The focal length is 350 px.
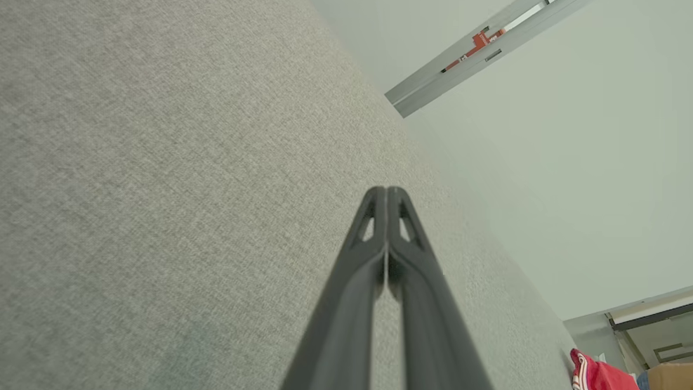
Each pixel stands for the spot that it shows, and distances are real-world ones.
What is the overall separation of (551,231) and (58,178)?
41.18 inches

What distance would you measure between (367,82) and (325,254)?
0.246m

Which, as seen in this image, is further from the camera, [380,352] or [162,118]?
[380,352]

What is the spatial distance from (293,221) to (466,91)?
637 millimetres

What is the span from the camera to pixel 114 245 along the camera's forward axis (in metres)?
0.145

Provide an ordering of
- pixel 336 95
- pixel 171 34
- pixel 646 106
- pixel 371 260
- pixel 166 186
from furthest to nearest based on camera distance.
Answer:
pixel 646 106
pixel 336 95
pixel 171 34
pixel 166 186
pixel 371 260

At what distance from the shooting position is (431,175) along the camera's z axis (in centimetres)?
40.5

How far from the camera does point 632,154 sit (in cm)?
72.2

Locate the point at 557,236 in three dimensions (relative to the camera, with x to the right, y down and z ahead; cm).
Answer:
(60.0, 11.8, 92.3)

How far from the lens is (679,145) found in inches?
27.02

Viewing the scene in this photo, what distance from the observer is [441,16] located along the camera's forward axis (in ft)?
2.088

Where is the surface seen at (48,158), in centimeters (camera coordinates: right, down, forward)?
(-11.7, -1.4, 14.0)

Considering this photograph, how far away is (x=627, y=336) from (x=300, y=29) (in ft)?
16.579

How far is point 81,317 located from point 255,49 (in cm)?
20.1

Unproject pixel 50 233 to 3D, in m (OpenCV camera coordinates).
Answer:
(-0.109, 0.014, 0.132)

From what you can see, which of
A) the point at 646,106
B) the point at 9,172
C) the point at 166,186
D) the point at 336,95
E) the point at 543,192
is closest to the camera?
the point at 9,172

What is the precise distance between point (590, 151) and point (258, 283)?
0.841 m

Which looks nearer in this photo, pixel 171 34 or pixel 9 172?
pixel 9 172

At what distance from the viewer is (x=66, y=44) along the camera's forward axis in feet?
0.526

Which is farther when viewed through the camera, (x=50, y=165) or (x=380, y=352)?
(x=380, y=352)

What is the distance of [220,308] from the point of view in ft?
0.539

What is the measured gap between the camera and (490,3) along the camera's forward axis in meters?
0.601

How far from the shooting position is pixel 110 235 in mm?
145
